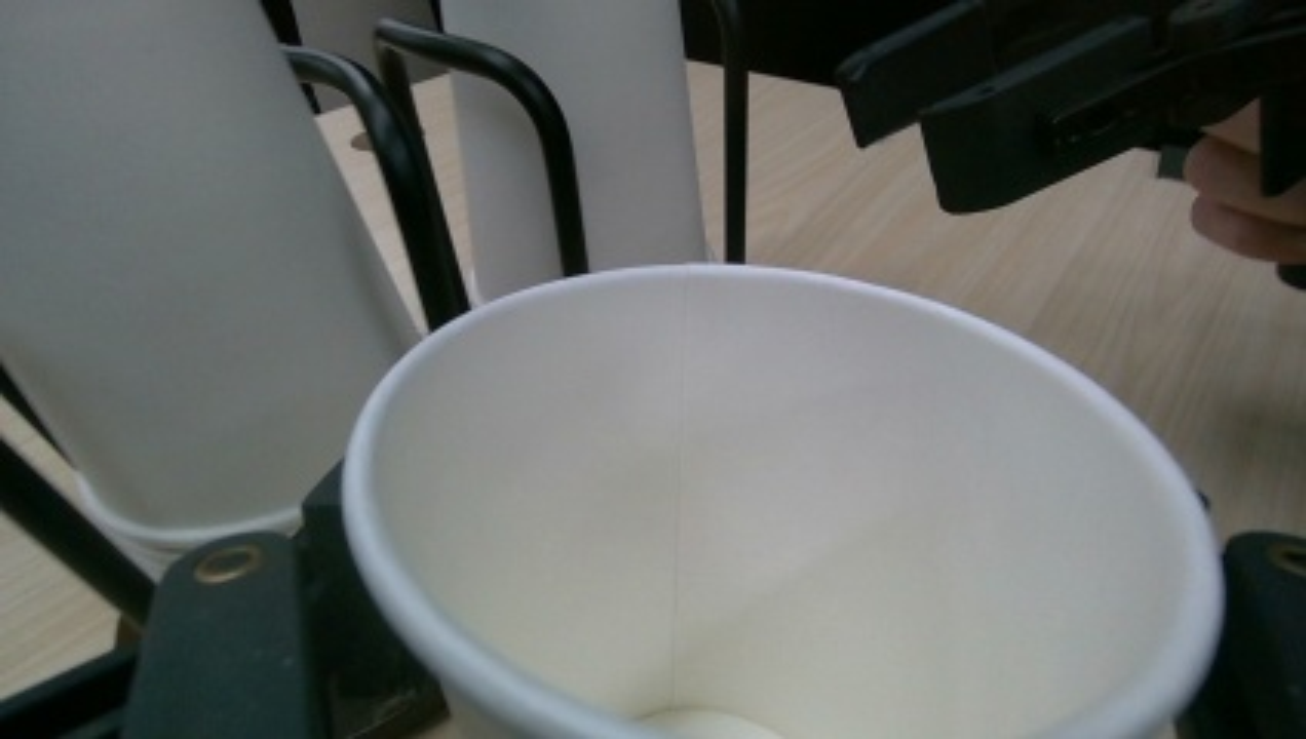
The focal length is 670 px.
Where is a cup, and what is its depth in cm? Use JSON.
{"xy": [771, 509], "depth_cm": 10.8}
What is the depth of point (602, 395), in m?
0.096
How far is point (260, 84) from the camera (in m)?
0.104
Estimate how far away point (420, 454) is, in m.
0.075
